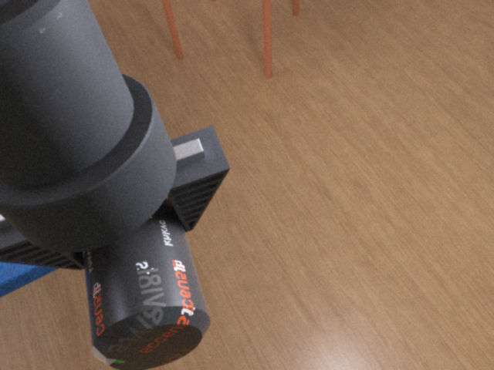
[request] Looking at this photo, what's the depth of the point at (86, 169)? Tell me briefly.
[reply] Somewhere near 17.9 cm.
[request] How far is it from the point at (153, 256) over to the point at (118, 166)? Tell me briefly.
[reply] Around 6.7 cm.
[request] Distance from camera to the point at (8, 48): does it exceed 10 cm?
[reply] Yes.
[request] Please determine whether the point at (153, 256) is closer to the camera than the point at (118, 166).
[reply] No.
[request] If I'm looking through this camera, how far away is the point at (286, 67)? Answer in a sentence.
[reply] It's 174.5 cm away.
